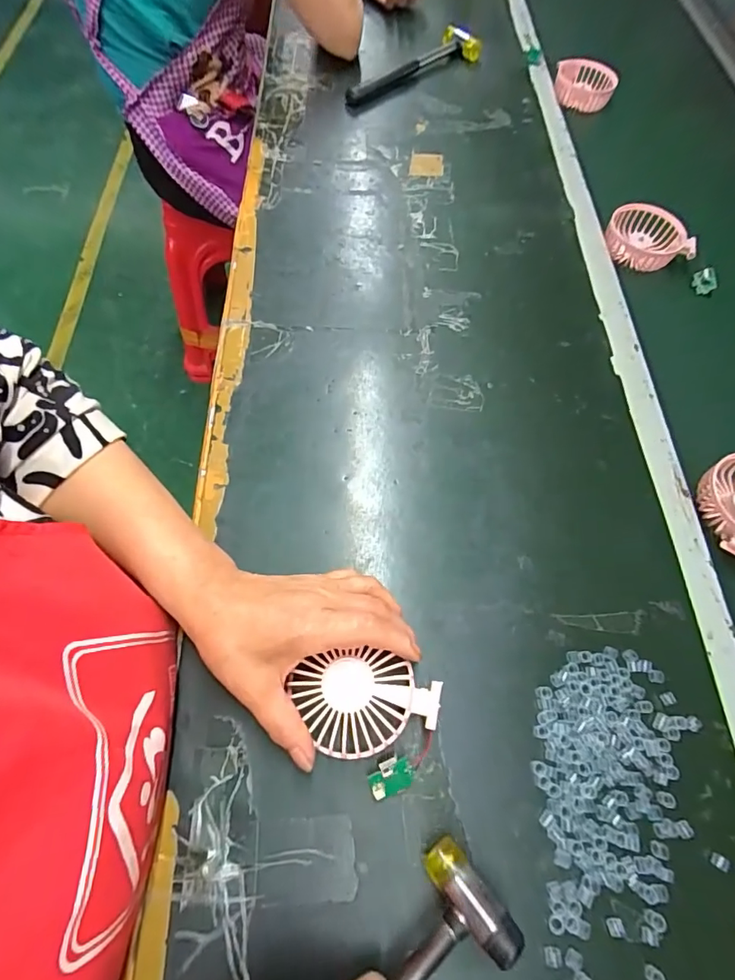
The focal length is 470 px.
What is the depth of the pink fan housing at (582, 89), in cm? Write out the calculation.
Edges: (554, 83), (618, 83)
True span ≈ 10.1 cm
Span in the image = 618 − 554 = 64 px
Distance from the camera = focal length × true span / span in the image = 470 × 10.1 / 64 = 74.2 cm
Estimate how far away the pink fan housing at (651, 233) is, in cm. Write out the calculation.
Edges: (604, 238), (696, 238)
True span ≈ 11.3 cm
Span in the image = 696 − 604 = 92 px
Distance from the camera = focal length × true span / span in the image = 470 × 11.3 / 92 = 57.7 cm
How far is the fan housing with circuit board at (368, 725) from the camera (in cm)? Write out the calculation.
Edges: (288, 675), (424, 756)
True span ≈ 10.8 cm
Span in the image = √((424 − 288)² + (756 − 675)²) = 158 px
Distance from the camera = focal length × true span / span in the image = 470 × 10.8 / 158 = 32.1 cm
